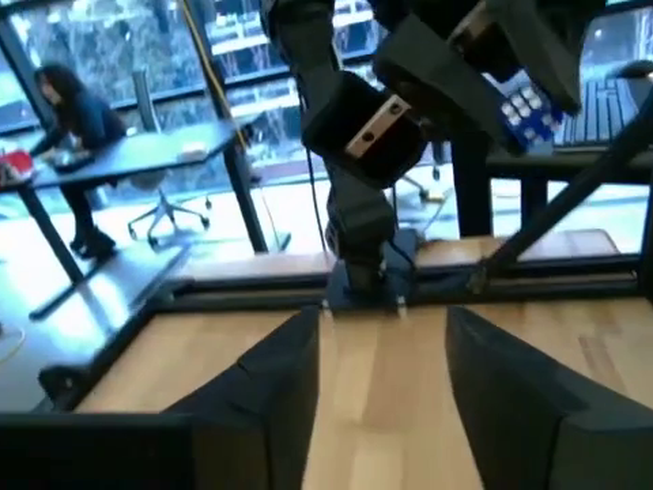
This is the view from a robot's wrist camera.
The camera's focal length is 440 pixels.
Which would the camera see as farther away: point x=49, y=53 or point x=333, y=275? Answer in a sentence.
Point x=49, y=53 is deeper.
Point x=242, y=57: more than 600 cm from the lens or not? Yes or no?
No.
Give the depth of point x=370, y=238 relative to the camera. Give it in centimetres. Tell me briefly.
59 cm or so.
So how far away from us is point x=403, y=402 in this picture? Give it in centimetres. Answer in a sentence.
I'd estimate 48 cm.
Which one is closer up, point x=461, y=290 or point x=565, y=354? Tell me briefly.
Point x=565, y=354, by the look of it.
